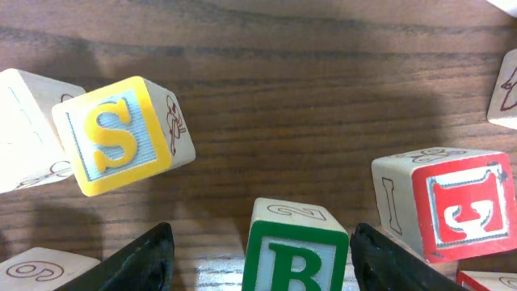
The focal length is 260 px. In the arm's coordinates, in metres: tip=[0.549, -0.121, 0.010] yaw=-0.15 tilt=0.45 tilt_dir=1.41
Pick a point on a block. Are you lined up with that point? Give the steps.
Block: pixel (296, 250)
Spot straight below the gripper: (257, 238)
Error right in the picture: about 0.012 m
Error up in the picture: about 0.003 m
Picture right, in the arm's axes = (cos(yaw), sin(yaw)) = (cos(-0.15), sin(-0.15)) = (0.989, -0.149)
Picture up, in the arm's axes = (-sin(yaw), cos(yaw)) = (0.149, 0.989)
Move = error right * picture right + error up * picture up = 0.012 * (0.989, -0.149) + 0.003 * (0.149, 0.989) = (0.012, 0.001) m
New position = tip + move = (0.549, -0.121) + (0.012, 0.001) = (0.561, -0.120) m
Length of the move = sqrt(0.012^2 + 0.001^2) = 0.012 m
Lined up (within 0.02 m)? 0.012 < 0.02, so yes
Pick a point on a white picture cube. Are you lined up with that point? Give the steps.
White picture cube: pixel (33, 158)
Spot straight below the gripper: (257, 238)
Error right in the picture: about -0.069 m
Error up in the picture: about 0.030 m
Picture right, in the arm's axes = (cos(yaw), sin(yaw)) = (cos(-0.15), sin(-0.15)) = (0.989, -0.149)
Picture up, in the arm's axes = (-sin(yaw), cos(yaw)) = (0.149, 0.989)
Move = error right * picture right + error up * picture up = -0.069 * (0.989, -0.149) + 0.030 * (0.149, 0.989) = (-0.064, 0.040) m
New position = tip + move = (0.549, -0.121) + (-0.064, 0.040) = (0.485, -0.081) m
Length of the move = sqrt((-0.064)^2 + 0.040^2) = 0.075 m
Lined up (within 0.02 m)? 0.075 >= 0.02, so no
